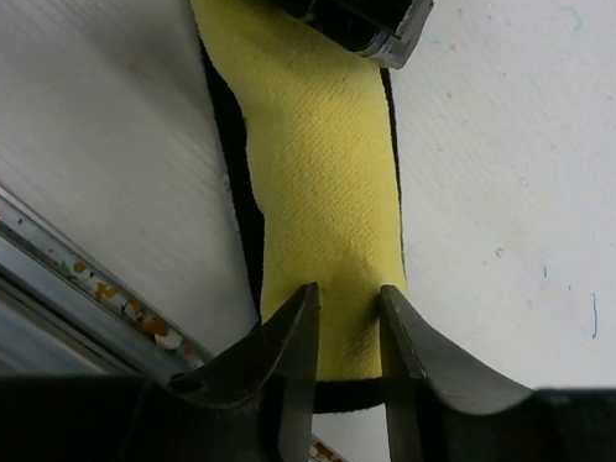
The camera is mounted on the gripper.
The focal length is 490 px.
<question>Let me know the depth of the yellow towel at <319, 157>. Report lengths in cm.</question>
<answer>In camera coordinates, the yellow towel at <319, 157> has a depth of 15.0 cm.</answer>
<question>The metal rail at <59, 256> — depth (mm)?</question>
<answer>From the viewpoint of this photo, the metal rail at <59, 256> is 164 mm away.</answer>
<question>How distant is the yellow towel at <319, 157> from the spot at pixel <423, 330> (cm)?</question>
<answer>The real-world distance between the spot at pixel <423, 330> and the yellow towel at <319, 157> is approximately 6.7 cm.</answer>
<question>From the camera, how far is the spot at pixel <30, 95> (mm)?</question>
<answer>The range from the camera to the spot at pixel <30, 95> is 158 mm.</answer>
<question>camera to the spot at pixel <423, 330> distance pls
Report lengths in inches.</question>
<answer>The camera sees the spot at pixel <423, 330> at a depth of 4.1 in.</answer>
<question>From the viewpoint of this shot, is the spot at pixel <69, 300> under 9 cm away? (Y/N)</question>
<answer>N</answer>
